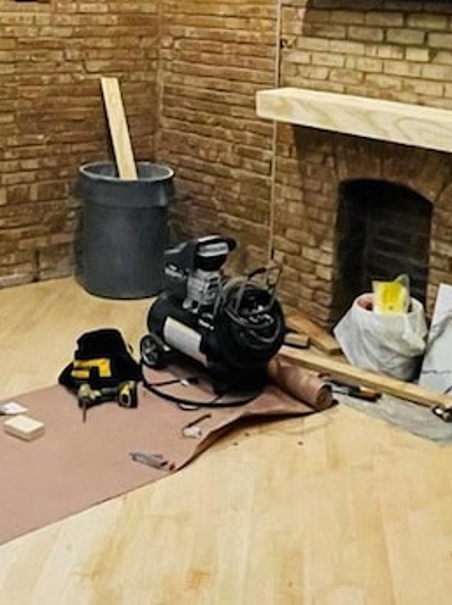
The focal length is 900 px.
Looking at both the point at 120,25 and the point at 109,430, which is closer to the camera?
the point at 109,430

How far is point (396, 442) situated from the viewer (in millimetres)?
3590

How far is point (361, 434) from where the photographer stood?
3.65 meters

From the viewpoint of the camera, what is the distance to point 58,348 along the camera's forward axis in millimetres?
4358

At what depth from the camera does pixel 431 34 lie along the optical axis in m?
3.90

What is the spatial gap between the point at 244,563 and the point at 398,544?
0.50 meters

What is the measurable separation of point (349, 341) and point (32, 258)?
2.03 meters

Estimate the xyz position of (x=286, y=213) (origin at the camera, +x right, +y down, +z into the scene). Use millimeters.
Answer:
(316, -477, 4750)

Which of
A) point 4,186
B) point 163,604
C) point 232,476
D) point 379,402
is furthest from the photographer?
point 4,186

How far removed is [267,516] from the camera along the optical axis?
120 inches

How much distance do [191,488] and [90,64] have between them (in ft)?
9.56

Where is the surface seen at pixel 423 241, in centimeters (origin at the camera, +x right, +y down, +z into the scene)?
(97, -31, 449)

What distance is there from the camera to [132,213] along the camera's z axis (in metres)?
4.97

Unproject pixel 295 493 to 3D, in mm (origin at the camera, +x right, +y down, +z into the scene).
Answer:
(234, 644, 3200)

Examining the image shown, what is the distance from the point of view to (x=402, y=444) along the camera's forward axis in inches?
141

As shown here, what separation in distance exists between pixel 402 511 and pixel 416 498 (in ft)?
0.34

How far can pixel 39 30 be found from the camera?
16.1ft

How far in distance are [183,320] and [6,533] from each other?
4.37 ft

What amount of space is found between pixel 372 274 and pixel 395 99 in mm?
1046

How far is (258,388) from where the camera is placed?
3.93m

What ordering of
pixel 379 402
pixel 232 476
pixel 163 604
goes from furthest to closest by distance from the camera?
pixel 379 402 → pixel 232 476 → pixel 163 604

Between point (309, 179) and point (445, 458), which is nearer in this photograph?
point (445, 458)

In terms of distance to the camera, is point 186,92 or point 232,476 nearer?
point 232,476
